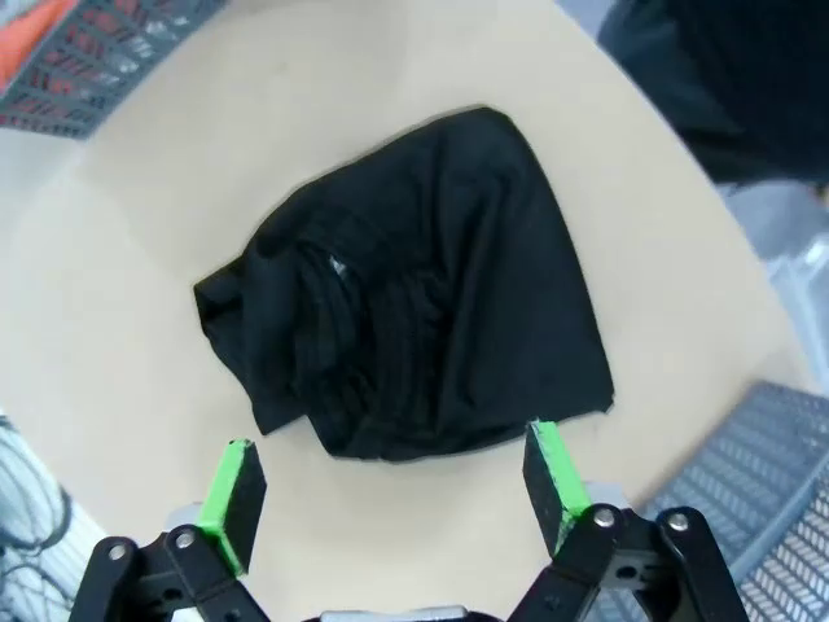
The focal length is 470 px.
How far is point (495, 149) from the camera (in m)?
0.28
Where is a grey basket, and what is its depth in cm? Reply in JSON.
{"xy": [758, 476], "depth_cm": 26.8}
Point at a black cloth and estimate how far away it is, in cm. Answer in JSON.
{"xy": [404, 307], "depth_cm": 28.1}
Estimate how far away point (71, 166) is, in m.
0.29
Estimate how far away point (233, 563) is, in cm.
9.9
